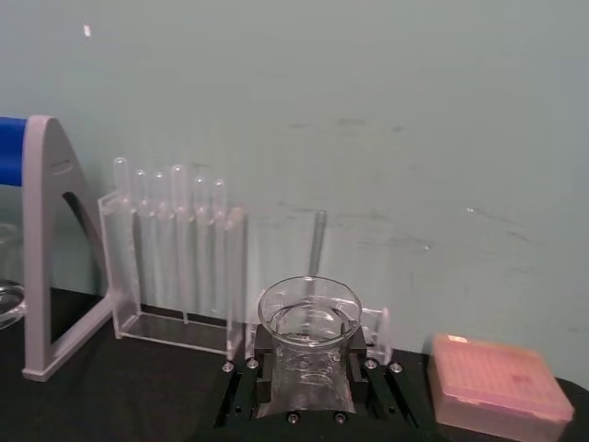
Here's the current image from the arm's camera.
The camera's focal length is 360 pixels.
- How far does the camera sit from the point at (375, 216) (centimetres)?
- 41.8 cm
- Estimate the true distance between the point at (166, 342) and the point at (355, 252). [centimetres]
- 26.4 cm
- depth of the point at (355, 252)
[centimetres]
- 43.9 cm
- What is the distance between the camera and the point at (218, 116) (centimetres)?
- 41.0 cm
